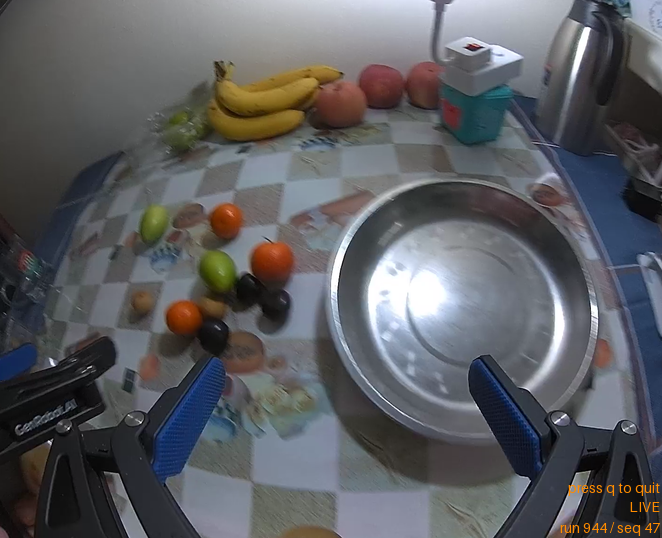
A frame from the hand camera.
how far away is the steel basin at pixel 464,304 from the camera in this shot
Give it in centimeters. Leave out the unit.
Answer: 22.4
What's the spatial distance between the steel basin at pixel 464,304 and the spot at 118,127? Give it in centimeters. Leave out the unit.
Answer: 77.5
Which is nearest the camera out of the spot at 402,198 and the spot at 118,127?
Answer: spot at 402,198
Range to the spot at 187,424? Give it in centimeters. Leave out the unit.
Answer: 7.5
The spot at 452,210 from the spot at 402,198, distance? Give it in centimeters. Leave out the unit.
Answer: 5.5
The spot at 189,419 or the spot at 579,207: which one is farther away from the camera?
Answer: spot at 579,207
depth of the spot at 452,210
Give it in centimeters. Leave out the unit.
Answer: 26.4
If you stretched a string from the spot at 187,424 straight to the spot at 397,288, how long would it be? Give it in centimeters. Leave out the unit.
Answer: 19.9
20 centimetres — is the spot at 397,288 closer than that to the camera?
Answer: No
